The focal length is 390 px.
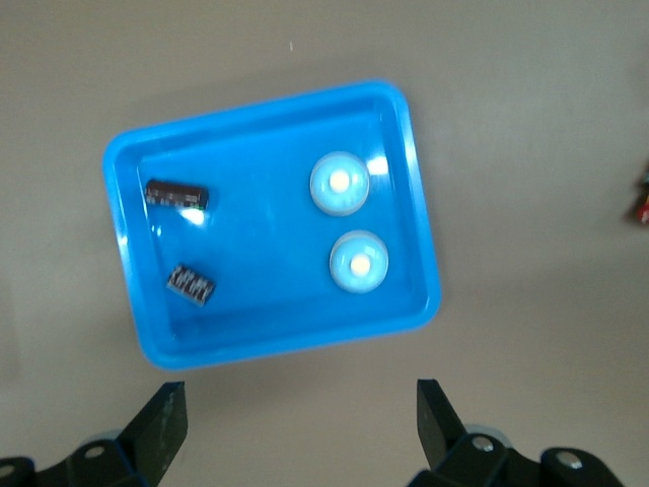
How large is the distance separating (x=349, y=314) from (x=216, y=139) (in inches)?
9.70

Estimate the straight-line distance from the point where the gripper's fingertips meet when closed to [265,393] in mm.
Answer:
324

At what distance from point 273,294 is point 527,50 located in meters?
0.390

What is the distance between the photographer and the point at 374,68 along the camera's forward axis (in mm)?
432

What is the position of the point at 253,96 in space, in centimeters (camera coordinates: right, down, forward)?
(-8.3, -16.6, 43.9)

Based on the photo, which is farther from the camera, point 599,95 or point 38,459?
point 38,459

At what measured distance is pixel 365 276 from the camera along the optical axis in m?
0.407

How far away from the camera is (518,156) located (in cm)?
43.2

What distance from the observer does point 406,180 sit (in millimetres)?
411

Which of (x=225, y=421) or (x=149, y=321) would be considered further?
(x=225, y=421)

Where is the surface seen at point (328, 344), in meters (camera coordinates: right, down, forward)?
(0.001, 0.115, 0.454)

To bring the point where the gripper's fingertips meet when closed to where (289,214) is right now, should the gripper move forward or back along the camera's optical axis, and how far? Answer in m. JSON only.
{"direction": "forward", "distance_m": 0.280}

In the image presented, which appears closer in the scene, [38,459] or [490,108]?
[490,108]

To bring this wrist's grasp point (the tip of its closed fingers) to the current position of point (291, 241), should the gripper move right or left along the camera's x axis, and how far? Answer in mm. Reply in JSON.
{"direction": "left", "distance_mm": 29}

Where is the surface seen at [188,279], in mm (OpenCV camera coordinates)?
(-152, 38, 428)

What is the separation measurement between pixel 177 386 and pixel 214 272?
0.321 metres

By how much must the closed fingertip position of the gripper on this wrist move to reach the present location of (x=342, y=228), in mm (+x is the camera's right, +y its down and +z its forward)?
(28, -78, 279)

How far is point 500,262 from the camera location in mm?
440

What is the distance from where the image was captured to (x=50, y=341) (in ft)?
1.532

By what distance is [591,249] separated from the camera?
43.5cm

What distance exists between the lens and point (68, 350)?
1.531 ft

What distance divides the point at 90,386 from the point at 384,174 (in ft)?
1.410

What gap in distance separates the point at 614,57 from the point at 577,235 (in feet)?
0.643

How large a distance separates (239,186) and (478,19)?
31.9 centimetres

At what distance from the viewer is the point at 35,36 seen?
1.458 feet
